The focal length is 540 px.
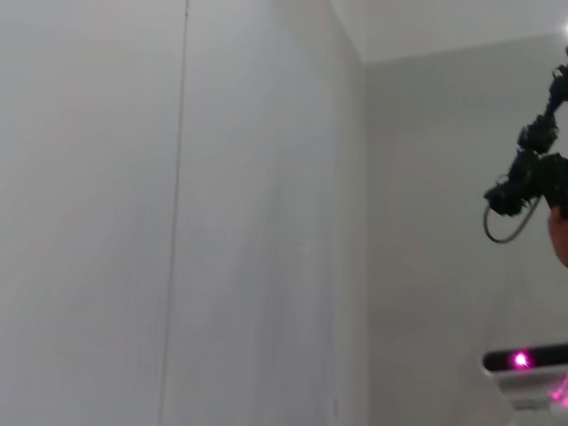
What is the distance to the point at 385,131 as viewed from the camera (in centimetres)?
176.9

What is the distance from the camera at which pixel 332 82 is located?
1.458 meters

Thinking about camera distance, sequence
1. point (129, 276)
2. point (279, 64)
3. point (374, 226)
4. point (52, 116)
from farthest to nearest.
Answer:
point (374, 226) → point (279, 64) → point (129, 276) → point (52, 116)

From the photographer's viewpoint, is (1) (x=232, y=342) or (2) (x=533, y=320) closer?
(1) (x=232, y=342)

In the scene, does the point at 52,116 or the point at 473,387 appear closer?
the point at 52,116

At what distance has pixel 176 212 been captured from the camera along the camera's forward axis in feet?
2.367

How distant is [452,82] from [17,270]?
1555 millimetres

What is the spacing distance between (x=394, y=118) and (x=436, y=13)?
1.255ft

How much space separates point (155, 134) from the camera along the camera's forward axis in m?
0.691

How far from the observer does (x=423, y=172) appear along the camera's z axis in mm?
1695

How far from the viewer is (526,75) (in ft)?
5.464

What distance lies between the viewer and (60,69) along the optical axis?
54.9 cm

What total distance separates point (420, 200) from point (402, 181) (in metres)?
0.083

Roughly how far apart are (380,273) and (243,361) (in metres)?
0.872

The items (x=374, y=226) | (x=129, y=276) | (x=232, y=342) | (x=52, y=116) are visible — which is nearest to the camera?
(x=52, y=116)

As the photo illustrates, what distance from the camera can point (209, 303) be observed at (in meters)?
0.785

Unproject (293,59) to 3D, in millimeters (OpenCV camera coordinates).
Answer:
(33, -341, 1187)

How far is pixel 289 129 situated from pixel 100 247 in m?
0.632

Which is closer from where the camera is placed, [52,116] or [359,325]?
[52,116]

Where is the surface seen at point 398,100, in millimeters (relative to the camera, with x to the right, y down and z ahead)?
(396, -377, 1782)

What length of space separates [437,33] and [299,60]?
0.781m

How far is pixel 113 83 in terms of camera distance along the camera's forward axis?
62.2 centimetres

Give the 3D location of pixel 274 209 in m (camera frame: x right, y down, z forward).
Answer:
(-0.007, -0.012, 1.030)
